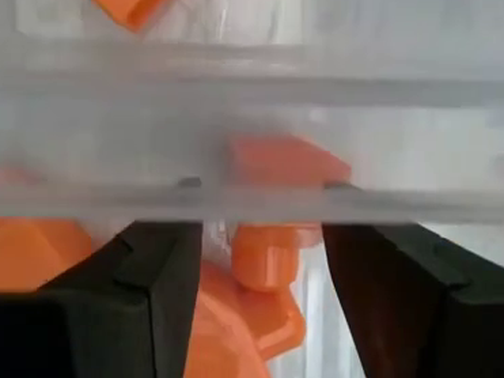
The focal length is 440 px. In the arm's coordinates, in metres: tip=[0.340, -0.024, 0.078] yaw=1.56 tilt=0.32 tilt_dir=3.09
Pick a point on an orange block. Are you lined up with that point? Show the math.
Orange block: at (265, 264)
Going straight down, the gripper lands at: (243, 171)
Error right in the image ≈ 0.006 m
Error up in the image ≈ -0.031 m
Image right, in the arm's axes = (cos(yaw), sin(yaw)) = (cos(1.56), sin(1.56)) = (0.011, 1.000)
Image up, in the arm's axes = (-sin(yaw), cos(yaw)) = (-1.000, 0.011)
Move = error right × image right + error up × image up = 0.006 × (0.011, 1.000) + (-0.031) × (-1.000, 0.011) = (0.031, 0.006) m
Goal = tip + move = (0.340, -0.024) + (0.031, 0.006) = (0.371, -0.018) m
Length of the move = √(0.031² + 0.006²) = 0.032 m
Lined up (within 0.02 m)? 0.032 ≥ 0.02, so no
